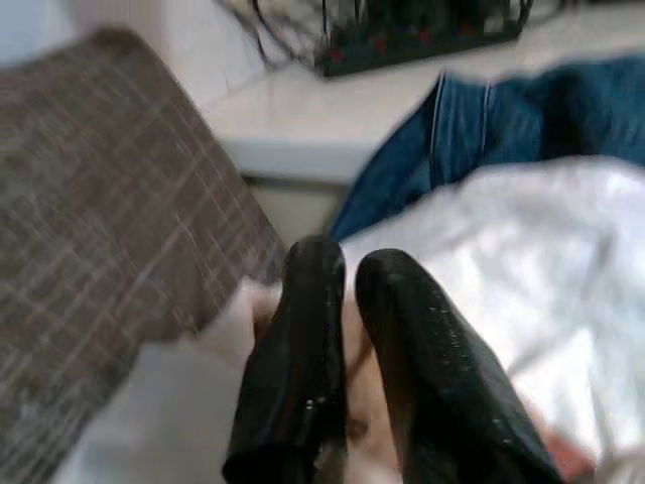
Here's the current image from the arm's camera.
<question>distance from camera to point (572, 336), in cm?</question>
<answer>~14.4 cm</answer>
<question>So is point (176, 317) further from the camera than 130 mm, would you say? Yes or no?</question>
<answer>yes</answer>
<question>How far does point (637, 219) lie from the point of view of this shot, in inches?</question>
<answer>~6.5 in</answer>
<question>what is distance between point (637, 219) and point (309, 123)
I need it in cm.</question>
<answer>~28.1 cm</answer>
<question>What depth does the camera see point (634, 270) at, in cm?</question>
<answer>~15.0 cm</answer>
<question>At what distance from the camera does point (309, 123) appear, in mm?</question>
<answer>~387 mm</answer>
